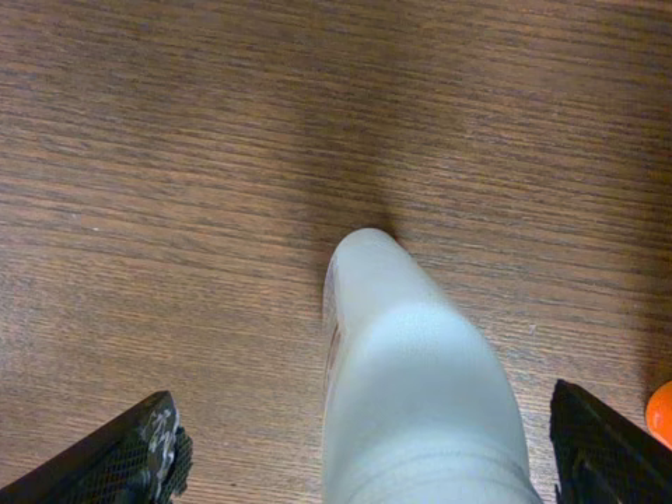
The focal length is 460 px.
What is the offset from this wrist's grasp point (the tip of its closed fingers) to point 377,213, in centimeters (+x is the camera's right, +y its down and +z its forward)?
(1.2, -4.8, 5.9)

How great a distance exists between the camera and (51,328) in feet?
0.546

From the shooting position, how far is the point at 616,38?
141mm

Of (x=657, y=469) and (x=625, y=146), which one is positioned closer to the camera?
(x=657, y=469)

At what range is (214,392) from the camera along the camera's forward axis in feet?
0.554

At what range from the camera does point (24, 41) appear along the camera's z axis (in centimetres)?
14.8

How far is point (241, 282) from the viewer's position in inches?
6.32

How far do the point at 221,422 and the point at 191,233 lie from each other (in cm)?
7.2

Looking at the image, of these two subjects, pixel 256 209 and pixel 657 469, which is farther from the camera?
pixel 256 209

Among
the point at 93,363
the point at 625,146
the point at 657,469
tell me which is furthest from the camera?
the point at 93,363

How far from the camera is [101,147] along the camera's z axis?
15.3 cm

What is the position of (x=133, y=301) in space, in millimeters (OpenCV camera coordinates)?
(-72, 18, 163)

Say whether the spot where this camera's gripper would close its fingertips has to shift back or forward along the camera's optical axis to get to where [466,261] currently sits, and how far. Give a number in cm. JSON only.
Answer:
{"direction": "forward", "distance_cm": 6.1}

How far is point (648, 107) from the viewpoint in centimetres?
14.4

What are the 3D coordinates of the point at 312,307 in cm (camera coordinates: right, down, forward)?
(-0.8, 2.0, 16.1)

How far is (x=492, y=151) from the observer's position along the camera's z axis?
149mm

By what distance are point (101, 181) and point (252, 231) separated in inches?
2.13

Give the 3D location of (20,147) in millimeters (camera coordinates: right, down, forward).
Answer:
(-107, -35, 155)

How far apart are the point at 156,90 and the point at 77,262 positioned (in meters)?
0.066

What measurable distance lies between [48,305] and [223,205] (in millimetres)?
75

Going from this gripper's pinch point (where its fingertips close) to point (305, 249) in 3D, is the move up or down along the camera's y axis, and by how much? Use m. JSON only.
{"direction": "up", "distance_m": 0.035}

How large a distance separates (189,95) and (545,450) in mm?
140

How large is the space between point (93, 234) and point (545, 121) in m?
0.158

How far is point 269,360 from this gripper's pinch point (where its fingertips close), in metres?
0.075

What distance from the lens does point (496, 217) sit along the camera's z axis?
153 mm

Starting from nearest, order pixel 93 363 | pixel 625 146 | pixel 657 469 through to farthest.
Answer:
pixel 657 469
pixel 625 146
pixel 93 363
